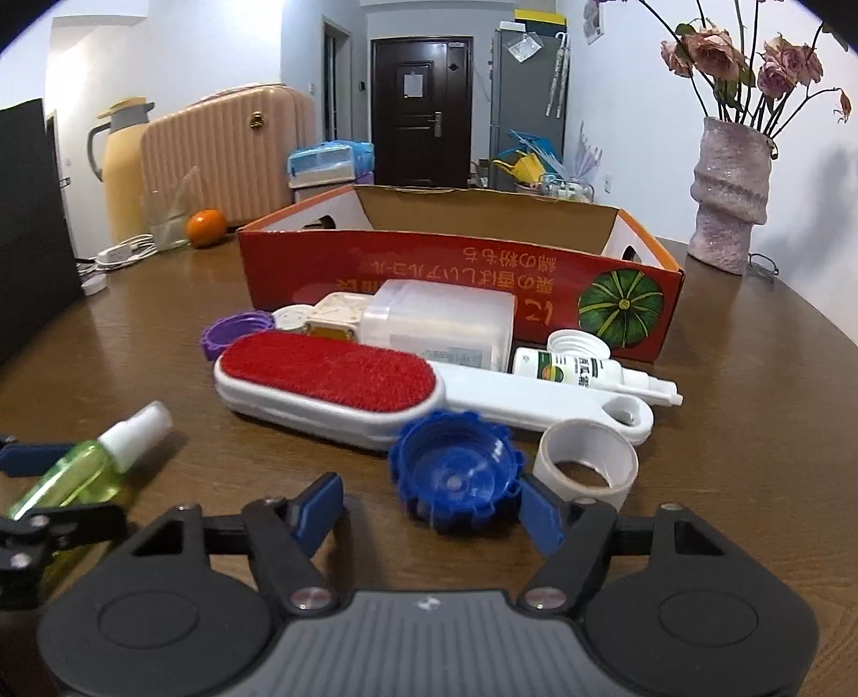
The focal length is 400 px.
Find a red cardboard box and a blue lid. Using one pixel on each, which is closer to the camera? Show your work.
Red cardboard box: at (564, 257), depth: about 22.7 cm
Blue lid: at (454, 465), depth: about 16.2 cm
Comparison: 16.2 < 22.7
Answer: blue lid
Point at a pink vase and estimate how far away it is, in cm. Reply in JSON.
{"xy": [734, 168], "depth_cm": 38.2}
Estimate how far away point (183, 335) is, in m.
0.28
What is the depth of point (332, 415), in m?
0.17
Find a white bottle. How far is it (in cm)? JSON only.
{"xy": [582, 371], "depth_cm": 19.8}
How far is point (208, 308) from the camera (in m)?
0.32
